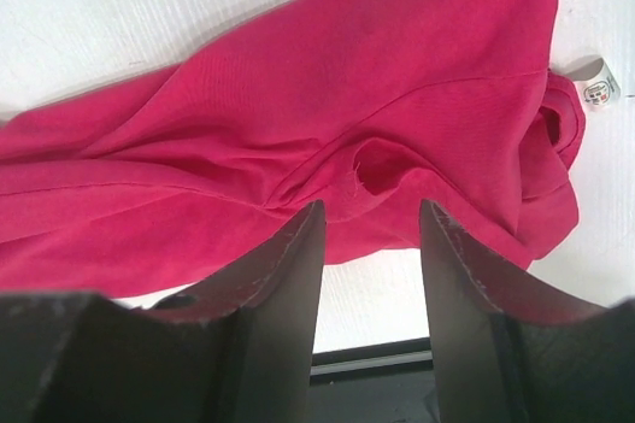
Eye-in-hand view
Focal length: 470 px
Can you tell me whether moving the gripper 0.16m forward would leave its fingertips short of the pink cloth near (350,88)? Return JSON. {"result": false}
In image coordinates, is the end effector's position right of the small white label near (598,84)? Return JSON. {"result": false}
What lateral direction should the gripper take to retreat from the pink cloth near (350,88)? Return JSON. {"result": "right"}
